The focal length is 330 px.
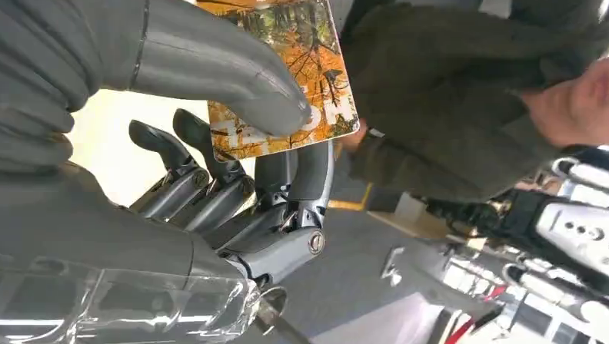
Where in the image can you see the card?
(311, 68)

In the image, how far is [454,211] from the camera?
1.804m

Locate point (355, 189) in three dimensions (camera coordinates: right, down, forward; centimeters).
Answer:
(36.7, 12.5, 241.6)

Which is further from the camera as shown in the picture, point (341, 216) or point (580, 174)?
point (341, 216)

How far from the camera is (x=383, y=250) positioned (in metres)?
3.201

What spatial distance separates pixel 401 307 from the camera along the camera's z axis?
14.110 feet

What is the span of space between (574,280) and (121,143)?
1806mm

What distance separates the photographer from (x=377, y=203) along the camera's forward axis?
8.918 ft

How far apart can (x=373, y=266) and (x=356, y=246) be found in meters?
0.555

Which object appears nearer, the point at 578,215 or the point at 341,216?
the point at 578,215

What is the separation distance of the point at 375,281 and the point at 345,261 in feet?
2.746

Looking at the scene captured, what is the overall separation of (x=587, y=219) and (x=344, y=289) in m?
1.860

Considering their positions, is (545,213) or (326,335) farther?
(326,335)

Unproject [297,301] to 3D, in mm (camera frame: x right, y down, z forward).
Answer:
(-54, 918, 2356)

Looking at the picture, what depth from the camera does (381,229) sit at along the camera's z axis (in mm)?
2990

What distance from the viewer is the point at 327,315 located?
2.795 meters

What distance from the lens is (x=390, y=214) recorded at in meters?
2.808

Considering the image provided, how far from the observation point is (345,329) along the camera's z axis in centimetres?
318.2
